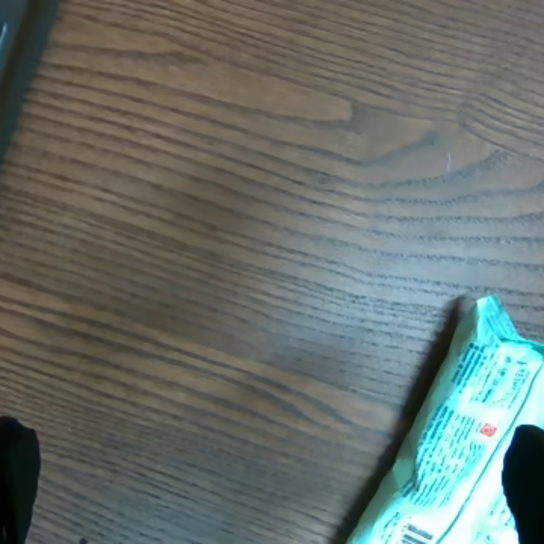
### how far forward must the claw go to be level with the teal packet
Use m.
0.074

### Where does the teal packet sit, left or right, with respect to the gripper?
right

